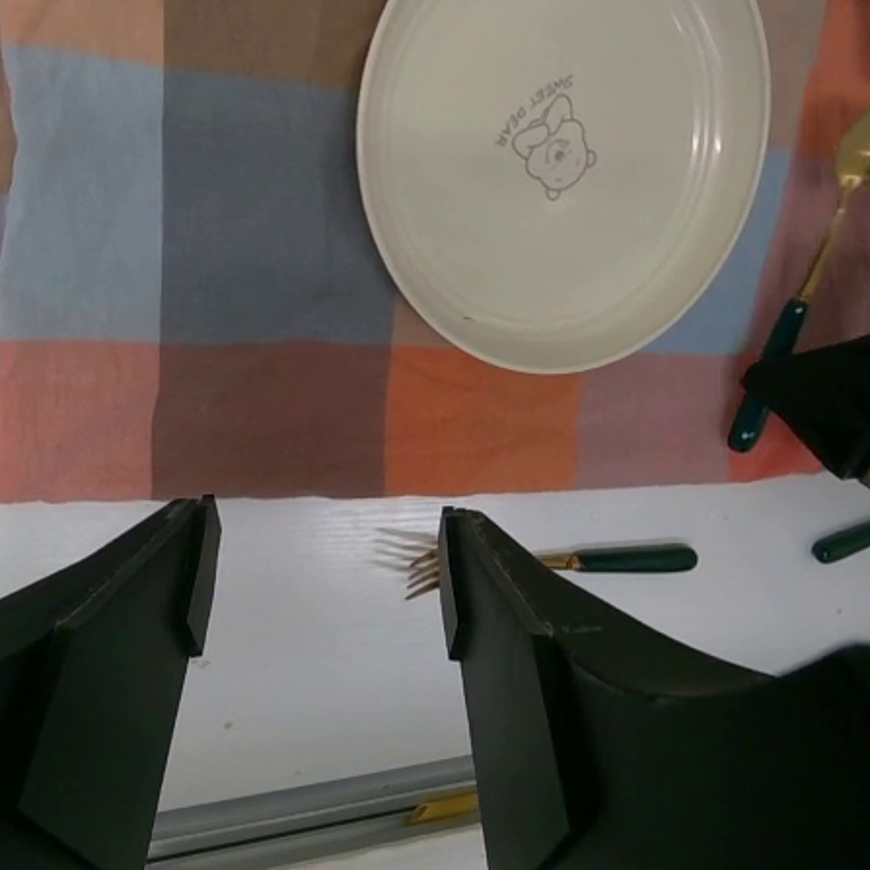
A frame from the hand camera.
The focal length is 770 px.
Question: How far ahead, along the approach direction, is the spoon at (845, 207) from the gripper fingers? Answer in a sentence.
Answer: Only counting the approach direction, the spoon at (845, 207) is forward of the fingertip plane by 26.6 centimeters.

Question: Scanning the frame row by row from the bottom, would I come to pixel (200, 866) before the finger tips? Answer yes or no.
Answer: Yes.

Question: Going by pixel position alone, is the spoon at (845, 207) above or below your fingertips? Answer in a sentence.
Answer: The spoon at (845, 207) appears above the fingertips in the photo.

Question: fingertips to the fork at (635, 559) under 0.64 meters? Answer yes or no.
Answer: yes

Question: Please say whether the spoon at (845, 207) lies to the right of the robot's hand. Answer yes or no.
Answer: yes

